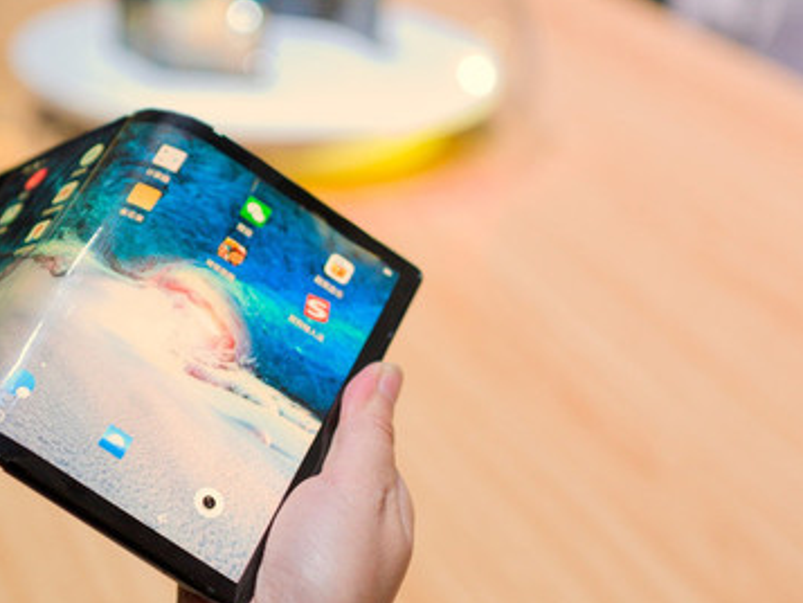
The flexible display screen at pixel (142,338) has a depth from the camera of 59 cm.
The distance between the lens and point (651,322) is 95 cm.
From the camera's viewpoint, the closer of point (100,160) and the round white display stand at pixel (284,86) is point (100,160).
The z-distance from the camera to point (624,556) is 78 cm.
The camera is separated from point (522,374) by 91 cm.
